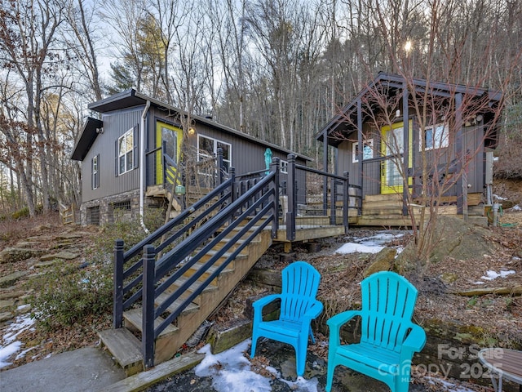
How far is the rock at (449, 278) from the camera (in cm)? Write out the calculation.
Opposite edges: (440, 277), (457, 277)
Real size ≈ 20.7 cm
Apparent size = 457 - 440 = 17 px
Focal length ≈ 270 px
Distance from the camera = focal length × real size / apparent size = 270 × 20.7 / 17 = 328.8 cm
